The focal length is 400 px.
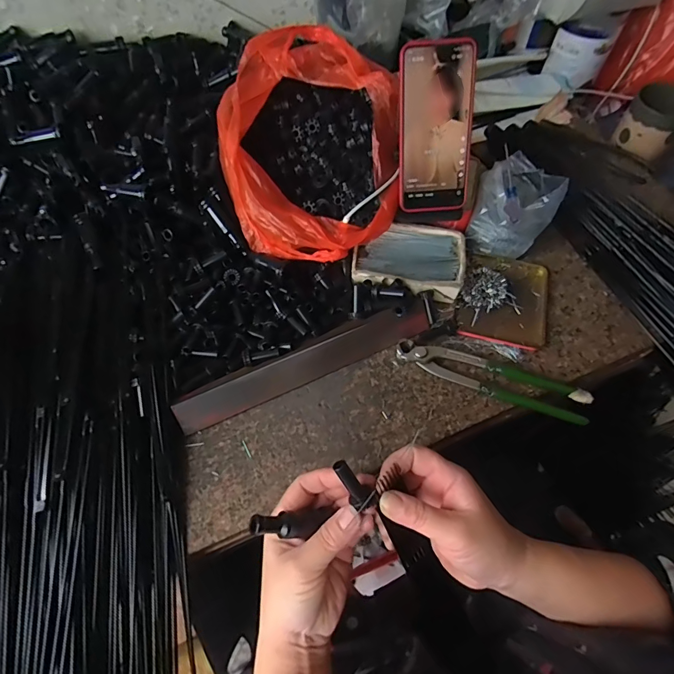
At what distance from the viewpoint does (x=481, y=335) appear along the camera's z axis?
460mm

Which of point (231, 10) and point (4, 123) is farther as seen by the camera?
point (231, 10)

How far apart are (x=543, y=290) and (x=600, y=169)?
24.3cm

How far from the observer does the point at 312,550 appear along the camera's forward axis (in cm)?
27.8

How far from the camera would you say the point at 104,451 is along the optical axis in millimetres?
373

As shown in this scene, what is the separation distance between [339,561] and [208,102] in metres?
0.60

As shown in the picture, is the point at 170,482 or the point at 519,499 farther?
the point at 519,499

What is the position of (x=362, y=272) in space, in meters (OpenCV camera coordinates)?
(0.029, -0.074, 0.462)

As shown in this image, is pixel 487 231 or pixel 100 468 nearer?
pixel 100 468

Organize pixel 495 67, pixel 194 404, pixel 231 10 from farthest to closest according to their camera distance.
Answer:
pixel 495 67, pixel 231 10, pixel 194 404

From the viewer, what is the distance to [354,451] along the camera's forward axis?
0.40 meters

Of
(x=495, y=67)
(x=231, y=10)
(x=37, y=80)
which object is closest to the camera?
(x=37, y=80)

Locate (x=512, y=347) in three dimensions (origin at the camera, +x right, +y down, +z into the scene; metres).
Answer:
(0.195, 0.011, 0.449)

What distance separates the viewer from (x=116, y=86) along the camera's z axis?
1.736 feet

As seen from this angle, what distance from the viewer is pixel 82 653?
12.01 inches

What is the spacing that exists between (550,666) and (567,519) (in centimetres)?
30.0

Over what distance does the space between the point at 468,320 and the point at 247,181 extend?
296 mm

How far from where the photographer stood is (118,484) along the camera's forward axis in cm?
36.7

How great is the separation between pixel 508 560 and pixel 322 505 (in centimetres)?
13.6

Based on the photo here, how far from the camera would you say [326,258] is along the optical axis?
0.45m

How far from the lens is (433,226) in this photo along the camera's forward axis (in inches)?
19.31

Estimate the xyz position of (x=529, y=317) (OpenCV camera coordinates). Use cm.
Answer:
(22.4, -2.3, 46.9)

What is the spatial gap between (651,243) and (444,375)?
0.30 meters
